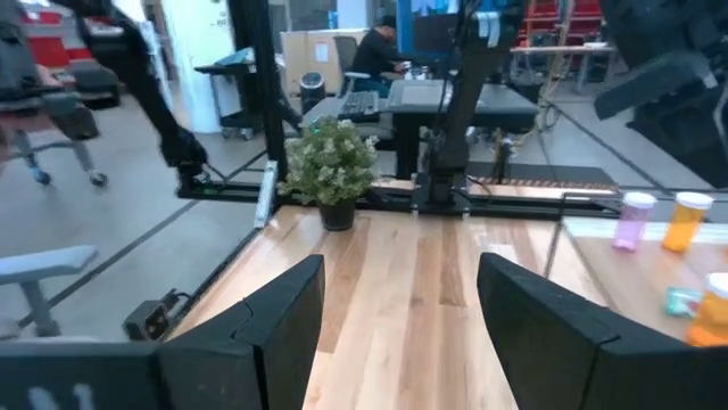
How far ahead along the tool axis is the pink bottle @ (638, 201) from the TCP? approx. 10.4 inches
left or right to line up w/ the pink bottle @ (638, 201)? right
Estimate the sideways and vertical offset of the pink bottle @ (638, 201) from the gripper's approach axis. right by 10.7 inches, down by 2.9 inches
